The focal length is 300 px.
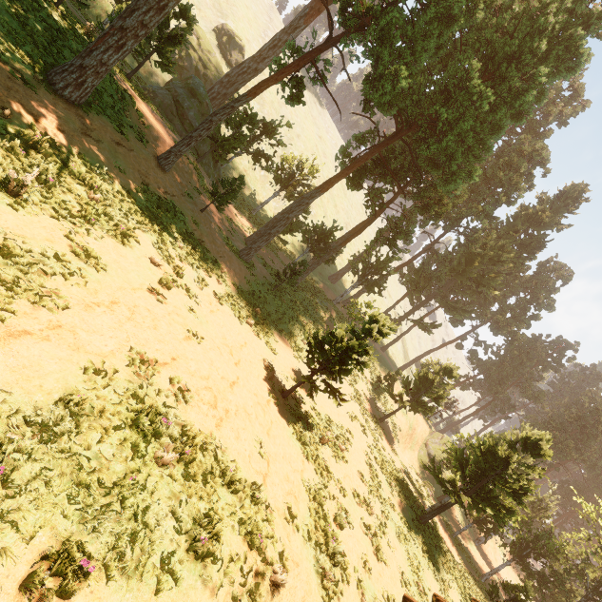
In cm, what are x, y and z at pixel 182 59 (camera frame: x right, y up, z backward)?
(-1305, 2653, -3351)

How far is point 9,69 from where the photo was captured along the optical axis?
10.0 meters

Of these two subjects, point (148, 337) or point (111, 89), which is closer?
point (148, 337)

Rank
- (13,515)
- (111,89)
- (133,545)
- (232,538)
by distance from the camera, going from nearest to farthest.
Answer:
(13,515), (133,545), (232,538), (111,89)

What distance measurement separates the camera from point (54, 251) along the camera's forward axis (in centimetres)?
749

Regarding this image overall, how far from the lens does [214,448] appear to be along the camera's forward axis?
7185 mm

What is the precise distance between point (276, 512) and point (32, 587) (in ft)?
19.2

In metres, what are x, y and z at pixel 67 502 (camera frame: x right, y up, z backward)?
(-3.19, -2.76, -4.17)

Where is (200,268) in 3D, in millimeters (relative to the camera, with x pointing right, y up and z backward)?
(-5216, 1669, -15770)

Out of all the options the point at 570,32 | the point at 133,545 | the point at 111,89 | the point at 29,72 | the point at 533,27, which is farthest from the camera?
the point at 533,27

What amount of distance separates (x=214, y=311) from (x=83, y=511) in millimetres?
10323

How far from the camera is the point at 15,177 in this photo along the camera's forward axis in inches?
288

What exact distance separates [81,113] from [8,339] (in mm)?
11973

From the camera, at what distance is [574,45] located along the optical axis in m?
17.7

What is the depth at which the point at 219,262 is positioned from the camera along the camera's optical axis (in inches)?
737

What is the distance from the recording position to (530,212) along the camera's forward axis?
124 ft

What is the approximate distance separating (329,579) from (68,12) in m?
28.8

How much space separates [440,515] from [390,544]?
846 inches

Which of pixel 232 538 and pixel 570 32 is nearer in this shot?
pixel 232 538

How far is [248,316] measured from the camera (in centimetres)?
1807

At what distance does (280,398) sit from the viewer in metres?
14.0

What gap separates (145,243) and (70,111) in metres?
6.00
